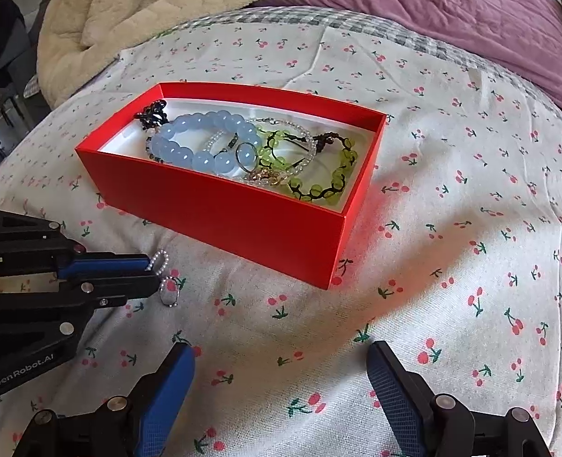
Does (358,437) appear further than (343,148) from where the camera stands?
No

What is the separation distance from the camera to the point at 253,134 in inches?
6.32

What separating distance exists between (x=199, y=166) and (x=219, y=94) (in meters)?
0.082

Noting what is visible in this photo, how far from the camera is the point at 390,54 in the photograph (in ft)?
0.956

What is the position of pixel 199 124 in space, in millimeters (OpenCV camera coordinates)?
(-54, -72, 178)

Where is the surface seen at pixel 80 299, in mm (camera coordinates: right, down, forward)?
(-95, 30, 107)

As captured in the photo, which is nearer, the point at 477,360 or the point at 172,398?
the point at 172,398

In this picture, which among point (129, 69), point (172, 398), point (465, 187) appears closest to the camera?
point (172, 398)

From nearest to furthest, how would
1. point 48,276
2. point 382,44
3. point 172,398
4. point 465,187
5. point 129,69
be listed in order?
point 172,398
point 48,276
point 465,187
point 382,44
point 129,69

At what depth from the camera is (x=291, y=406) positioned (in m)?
0.092

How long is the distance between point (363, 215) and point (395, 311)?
70mm

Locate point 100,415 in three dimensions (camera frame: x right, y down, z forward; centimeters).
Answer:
(-5.3, 5.2, 5.6)

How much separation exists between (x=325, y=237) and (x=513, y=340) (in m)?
0.132

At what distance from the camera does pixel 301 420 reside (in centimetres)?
9.0

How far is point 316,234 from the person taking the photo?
4.46 inches

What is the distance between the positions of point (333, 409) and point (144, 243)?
0.144 meters

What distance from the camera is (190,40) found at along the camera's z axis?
36.9 cm

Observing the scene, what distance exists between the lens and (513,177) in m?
0.193

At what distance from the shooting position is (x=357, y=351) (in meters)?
0.107

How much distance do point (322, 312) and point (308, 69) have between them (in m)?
0.298

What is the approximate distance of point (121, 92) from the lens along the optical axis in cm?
31.7

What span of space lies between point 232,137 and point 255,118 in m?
0.023

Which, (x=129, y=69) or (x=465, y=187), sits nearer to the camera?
(x=465, y=187)
